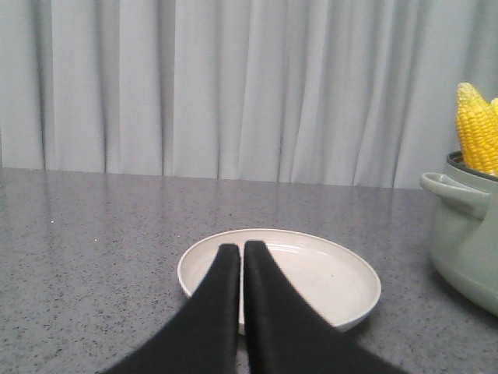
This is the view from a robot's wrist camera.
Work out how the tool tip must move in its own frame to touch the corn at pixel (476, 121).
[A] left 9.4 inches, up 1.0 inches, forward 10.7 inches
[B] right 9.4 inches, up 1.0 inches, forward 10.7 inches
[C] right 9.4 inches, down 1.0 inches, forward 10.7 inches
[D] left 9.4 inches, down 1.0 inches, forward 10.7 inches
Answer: [C]
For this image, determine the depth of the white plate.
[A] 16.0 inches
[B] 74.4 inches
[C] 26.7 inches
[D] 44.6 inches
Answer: [A]
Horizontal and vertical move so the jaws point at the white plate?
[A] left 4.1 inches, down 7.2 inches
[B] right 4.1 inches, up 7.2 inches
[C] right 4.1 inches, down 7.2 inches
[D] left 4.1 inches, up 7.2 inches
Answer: [C]
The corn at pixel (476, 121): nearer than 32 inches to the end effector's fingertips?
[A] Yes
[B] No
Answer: [A]
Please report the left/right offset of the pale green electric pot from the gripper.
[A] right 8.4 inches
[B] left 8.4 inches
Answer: [A]
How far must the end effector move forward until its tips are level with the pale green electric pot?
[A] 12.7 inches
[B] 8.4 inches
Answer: [B]
